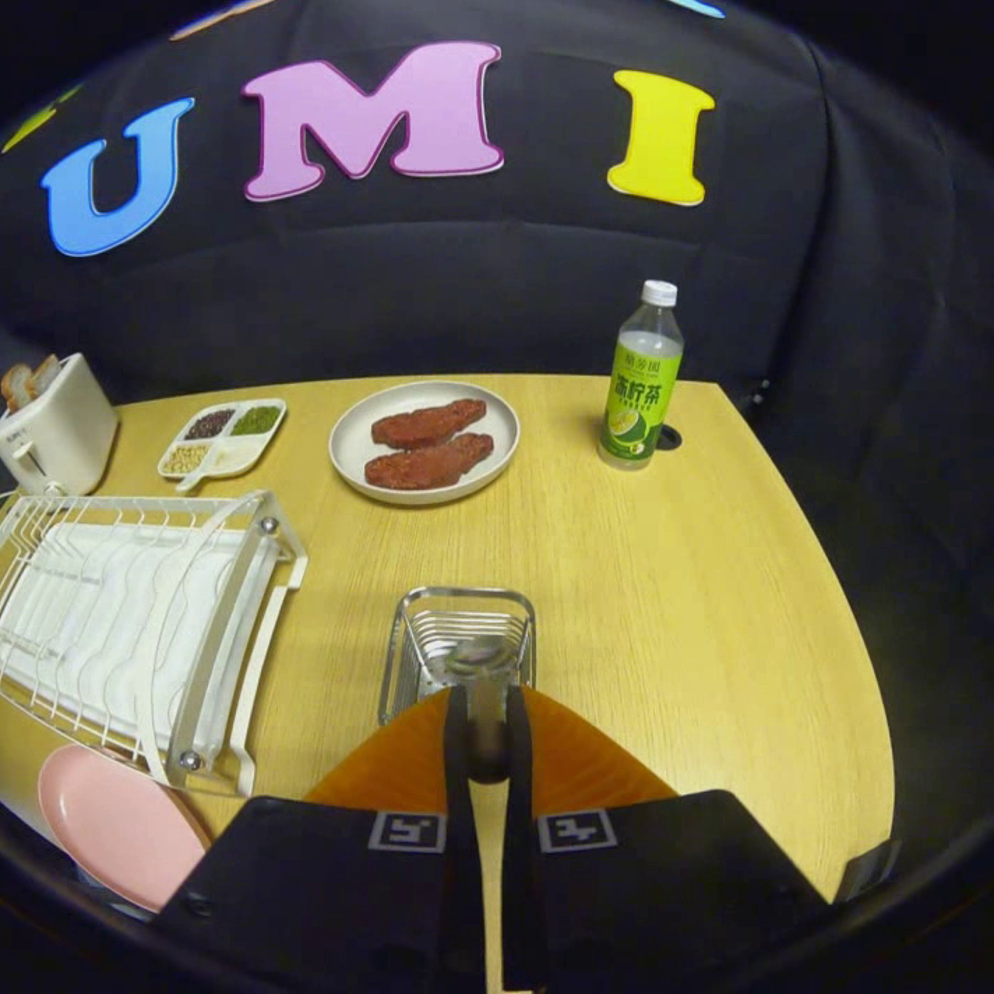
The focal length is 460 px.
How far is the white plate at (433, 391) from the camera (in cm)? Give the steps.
Real size ≈ 19.7 cm
Edges: (330, 443), (517, 443)
Size in the image = 517 - 330 = 187 px
Depth = focal length × real size / size in the image = 460 × 19.7 / 187 = 48.5 cm
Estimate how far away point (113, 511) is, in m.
0.395
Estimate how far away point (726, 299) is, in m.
0.608
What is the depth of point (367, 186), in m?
0.432
